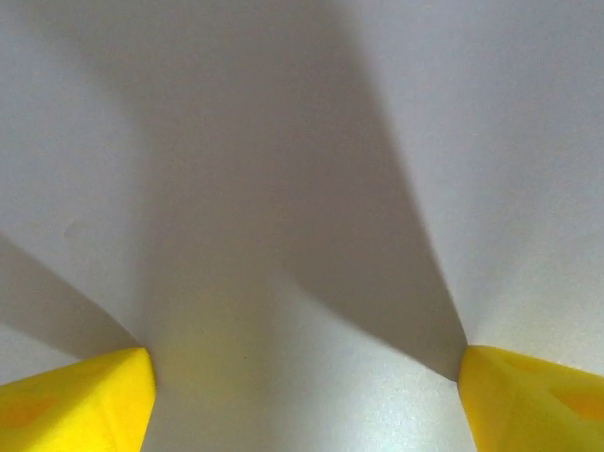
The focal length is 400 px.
Checking: how far is the surface at [257, 256] from the surface at [196, 241]? 1.3 cm
From the surface at [367, 343], how far is the surface at [128, 113]? 7.0 cm
What's the depth to the surface at [367, 343]? 9.2 cm
Depth to the surface at [196, 241], please. 8.2 cm
Which is nearer to us in this shot, the surface at [332, 54] or the surface at [95, 341]? The surface at [332, 54]
